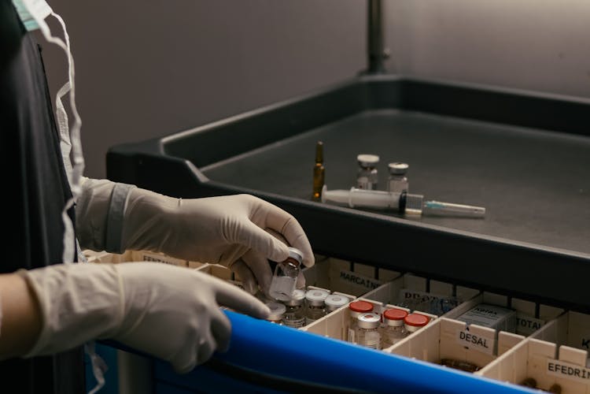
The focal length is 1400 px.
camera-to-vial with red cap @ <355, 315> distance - 1.35 m
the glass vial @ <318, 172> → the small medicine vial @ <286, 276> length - 0.21 m
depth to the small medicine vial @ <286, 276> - 1.41 m
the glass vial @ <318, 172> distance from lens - 1.59 m
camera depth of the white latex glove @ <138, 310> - 1.20 m
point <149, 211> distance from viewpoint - 1.41 m
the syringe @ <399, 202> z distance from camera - 1.53 m
